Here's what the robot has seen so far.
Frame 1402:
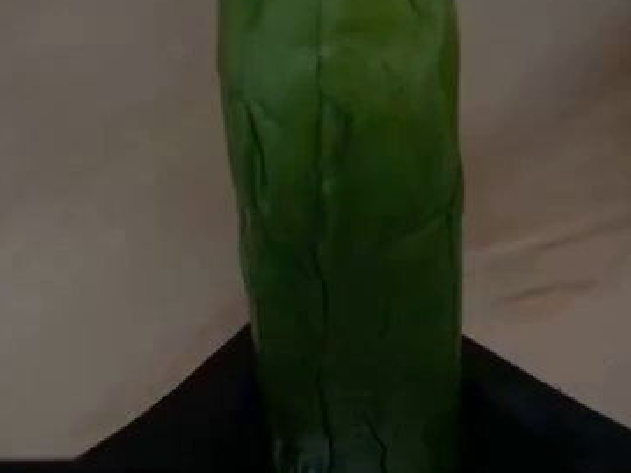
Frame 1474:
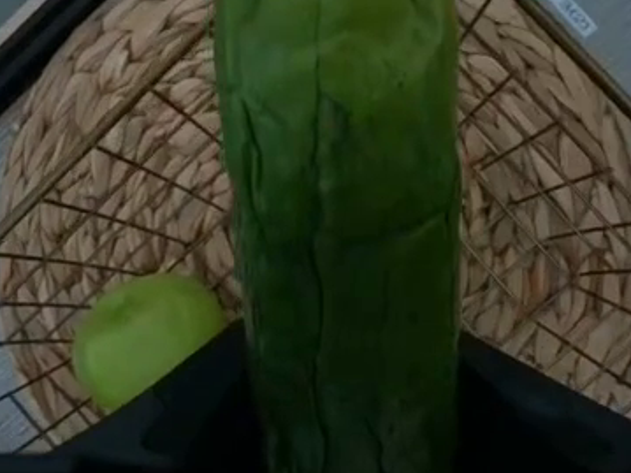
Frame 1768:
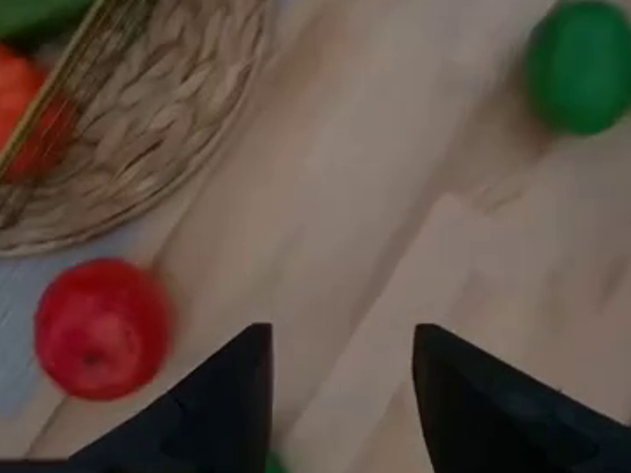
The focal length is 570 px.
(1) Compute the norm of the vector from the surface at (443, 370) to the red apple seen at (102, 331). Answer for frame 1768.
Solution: around 25.3 centimetres
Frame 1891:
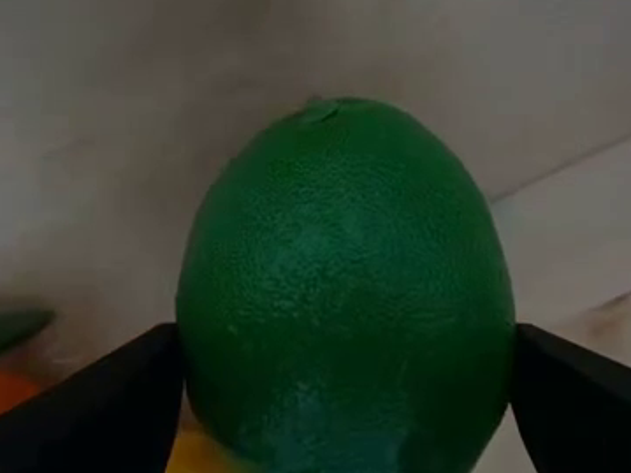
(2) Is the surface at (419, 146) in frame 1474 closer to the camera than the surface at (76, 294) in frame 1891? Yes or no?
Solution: yes
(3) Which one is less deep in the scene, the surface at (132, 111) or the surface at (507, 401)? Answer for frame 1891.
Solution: the surface at (507, 401)
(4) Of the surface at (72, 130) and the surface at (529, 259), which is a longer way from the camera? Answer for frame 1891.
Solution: the surface at (529, 259)
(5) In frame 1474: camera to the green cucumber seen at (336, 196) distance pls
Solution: around 7.0 centimetres
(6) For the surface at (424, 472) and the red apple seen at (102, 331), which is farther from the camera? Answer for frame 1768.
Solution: the surface at (424, 472)
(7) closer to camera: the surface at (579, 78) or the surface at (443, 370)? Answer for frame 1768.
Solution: the surface at (443, 370)
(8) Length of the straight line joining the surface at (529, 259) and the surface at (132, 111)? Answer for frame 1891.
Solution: around 11.6 centimetres
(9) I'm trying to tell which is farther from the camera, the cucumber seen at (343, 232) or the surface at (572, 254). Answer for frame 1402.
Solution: the surface at (572, 254)
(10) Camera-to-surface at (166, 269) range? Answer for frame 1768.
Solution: around 37.8 centimetres
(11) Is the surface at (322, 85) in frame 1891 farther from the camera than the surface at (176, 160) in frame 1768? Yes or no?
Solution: no
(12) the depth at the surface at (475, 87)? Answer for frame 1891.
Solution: around 14.2 centimetres
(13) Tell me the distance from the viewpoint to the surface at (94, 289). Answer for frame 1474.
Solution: around 33.1 centimetres
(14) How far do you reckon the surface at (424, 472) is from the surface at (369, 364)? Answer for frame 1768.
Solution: around 8.4 centimetres
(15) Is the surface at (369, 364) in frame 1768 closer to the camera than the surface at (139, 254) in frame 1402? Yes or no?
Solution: no
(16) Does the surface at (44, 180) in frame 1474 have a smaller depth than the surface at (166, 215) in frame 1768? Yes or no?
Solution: yes
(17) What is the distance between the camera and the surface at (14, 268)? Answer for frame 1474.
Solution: around 33.6 centimetres
